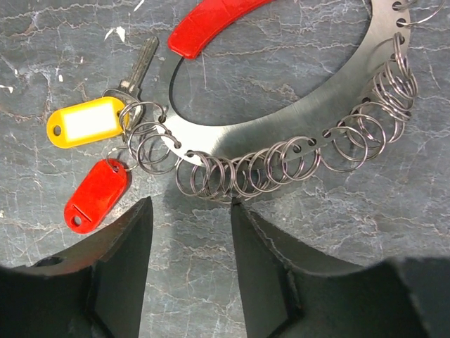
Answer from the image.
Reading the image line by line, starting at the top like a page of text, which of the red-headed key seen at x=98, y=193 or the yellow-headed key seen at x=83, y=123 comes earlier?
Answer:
The yellow-headed key
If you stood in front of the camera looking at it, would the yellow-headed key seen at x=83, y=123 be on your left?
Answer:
No
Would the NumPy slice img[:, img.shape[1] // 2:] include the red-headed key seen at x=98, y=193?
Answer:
No
